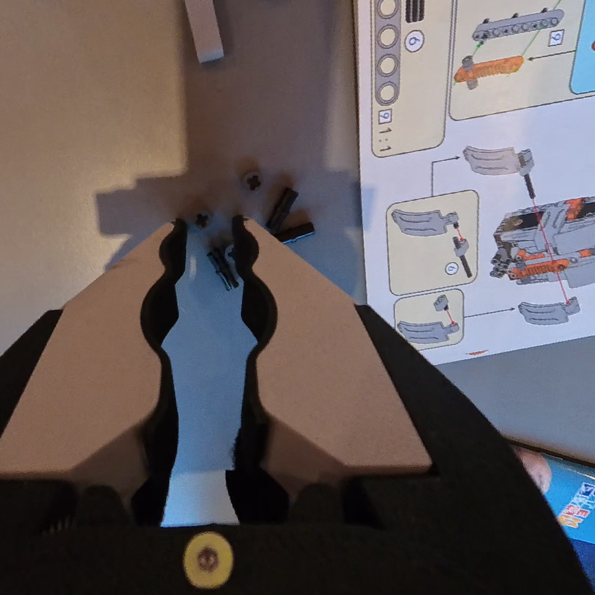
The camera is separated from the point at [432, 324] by 7.3 in.
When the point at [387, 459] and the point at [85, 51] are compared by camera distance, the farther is the point at [85, 51].
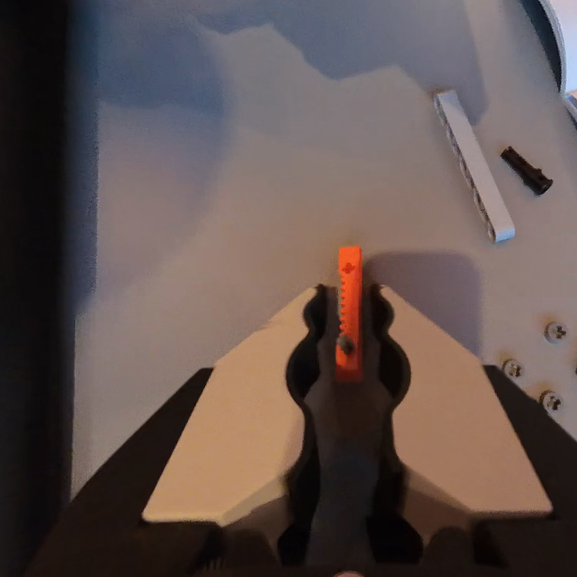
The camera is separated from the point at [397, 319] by 4.2 in.
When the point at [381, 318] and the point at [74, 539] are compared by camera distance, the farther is the point at [381, 318].
